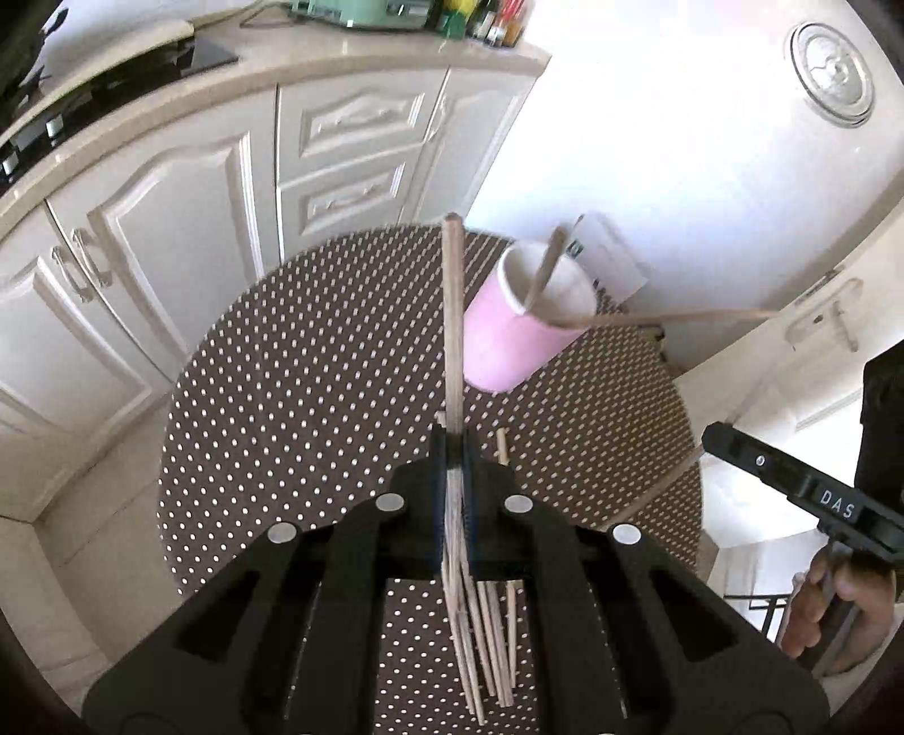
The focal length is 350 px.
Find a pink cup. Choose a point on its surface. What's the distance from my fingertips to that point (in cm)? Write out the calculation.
Where the fingertips would meet: pixel (453, 440), depth ≈ 13.1 cm
Pink cup: pixel (507, 343), depth ≈ 24.2 cm
Ahead = object depth - fingertip depth = 24.2 - 13.1 = 11.1 cm
Right of the fingertips ≈ 3.7 cm
Down from the fingertips ≈ -3.9 cm
Straight-line distance = sqrt(ahead^2 + right^2 + down^2) = sqrt(11.1^2 + 3.7^2 + (-3.9)^2) = 12.3 cm
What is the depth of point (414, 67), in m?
0.529
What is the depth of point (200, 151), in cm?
36.2
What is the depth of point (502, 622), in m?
0.210
